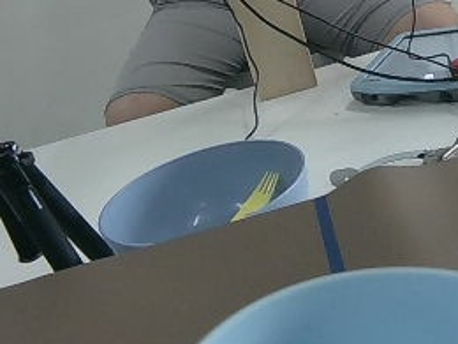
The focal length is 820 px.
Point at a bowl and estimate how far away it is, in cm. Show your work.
Pixel: (191, 193)
Edge pixels: (99, 221), (303, 160)
Span in the image = sqrt((303 - 99)^2 + (221 - 160)^2) = 213 px
True span ≈ 19.3 cm
Depth = focal length * true span / span in the image = 820 * 19.3 / 213 = 74.3 cm
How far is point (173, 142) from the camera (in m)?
1.165
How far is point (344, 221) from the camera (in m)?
0.609
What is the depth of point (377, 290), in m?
0.205
